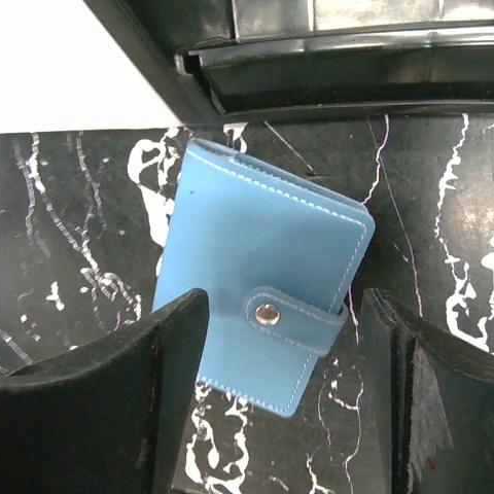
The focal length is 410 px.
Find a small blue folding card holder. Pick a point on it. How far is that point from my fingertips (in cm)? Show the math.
Where the fingertips would meet: at (284, 296), depth ≈ 14.9 cm
Small blue folding card holder: at (272, 242), depth ≈ 15.2 cm
Ahead = object depth − fingertip depth = 15.2 − 14.9 = 0.3 cm
Right of the fingertips ≈ -0.5 cm
Down from the fingertips ≈ -2.0 cm
Straight-line distance = √(ahead² + right² + down²) = √(0.3² + (-0.5)² + (-2.0)²) = 2.1 cm
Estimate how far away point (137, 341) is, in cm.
9.0
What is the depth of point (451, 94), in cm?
11.0
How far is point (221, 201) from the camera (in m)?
0.150
